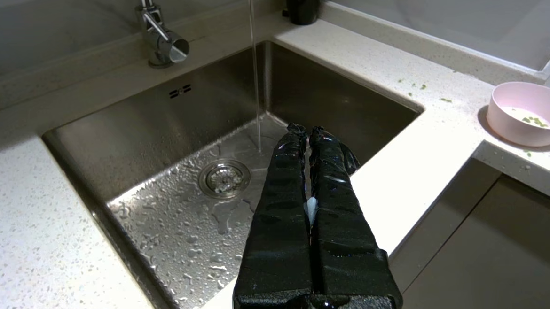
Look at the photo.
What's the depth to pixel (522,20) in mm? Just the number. 541
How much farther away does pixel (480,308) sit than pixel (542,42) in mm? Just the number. 150
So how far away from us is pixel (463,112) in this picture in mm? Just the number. 542
